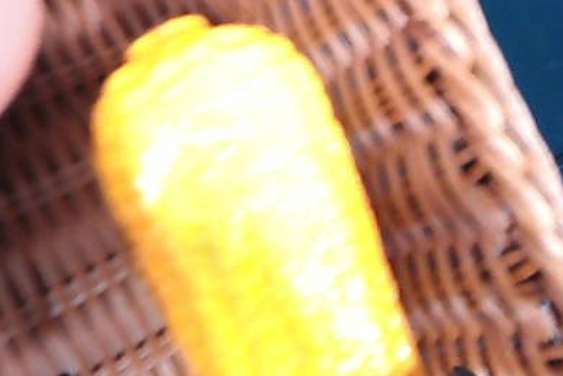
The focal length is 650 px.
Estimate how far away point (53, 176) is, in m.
0.150
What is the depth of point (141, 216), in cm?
11.9
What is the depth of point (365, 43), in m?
0.131
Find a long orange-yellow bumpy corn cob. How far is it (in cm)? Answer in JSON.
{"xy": [275, 333], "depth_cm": 11.7}
